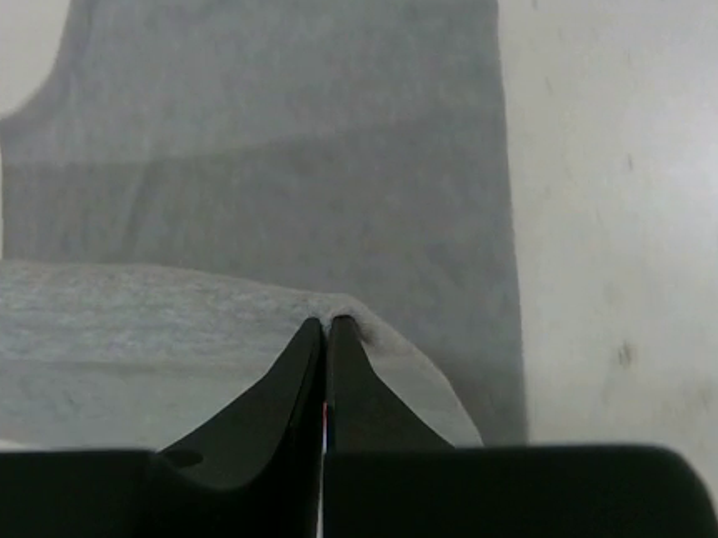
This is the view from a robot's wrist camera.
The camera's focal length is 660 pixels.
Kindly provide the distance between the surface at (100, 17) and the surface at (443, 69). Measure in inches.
~10.1 inches
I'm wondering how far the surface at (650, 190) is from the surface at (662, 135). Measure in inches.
~0.9 inches
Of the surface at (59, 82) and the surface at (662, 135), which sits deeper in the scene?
the surface at (59, 82)
